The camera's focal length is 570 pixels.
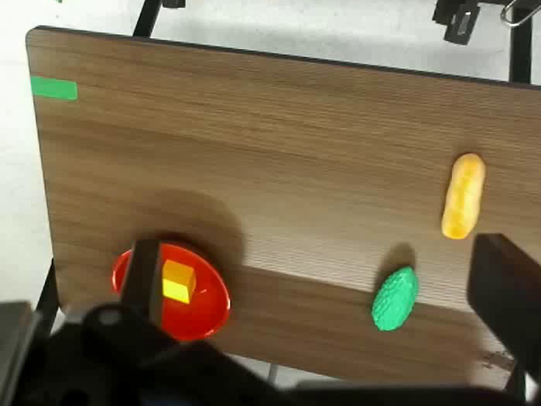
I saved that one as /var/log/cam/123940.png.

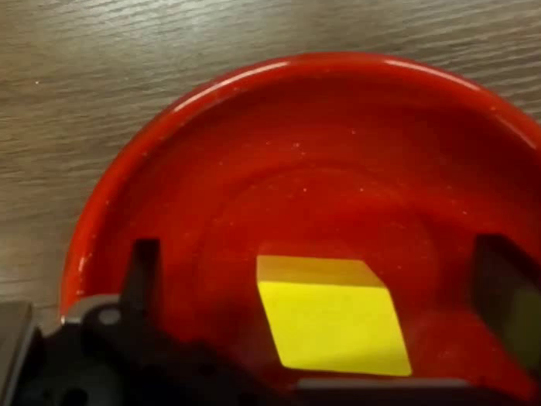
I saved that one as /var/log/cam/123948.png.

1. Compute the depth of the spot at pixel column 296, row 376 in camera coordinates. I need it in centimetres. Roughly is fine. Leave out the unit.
22
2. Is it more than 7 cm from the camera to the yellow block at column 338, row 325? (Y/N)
Y
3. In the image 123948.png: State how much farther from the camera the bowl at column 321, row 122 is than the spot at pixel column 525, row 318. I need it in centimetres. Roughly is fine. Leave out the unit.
5
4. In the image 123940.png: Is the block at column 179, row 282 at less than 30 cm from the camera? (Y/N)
N
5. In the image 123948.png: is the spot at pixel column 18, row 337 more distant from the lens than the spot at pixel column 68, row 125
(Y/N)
N
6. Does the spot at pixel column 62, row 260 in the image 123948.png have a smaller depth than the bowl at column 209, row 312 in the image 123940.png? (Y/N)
Y
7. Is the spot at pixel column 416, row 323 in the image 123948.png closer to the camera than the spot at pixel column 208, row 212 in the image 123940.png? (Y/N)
Y
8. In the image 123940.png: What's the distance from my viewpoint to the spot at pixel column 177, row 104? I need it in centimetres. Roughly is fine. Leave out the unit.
64
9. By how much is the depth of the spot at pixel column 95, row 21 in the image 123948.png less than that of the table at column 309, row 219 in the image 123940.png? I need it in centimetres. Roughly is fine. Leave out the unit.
48
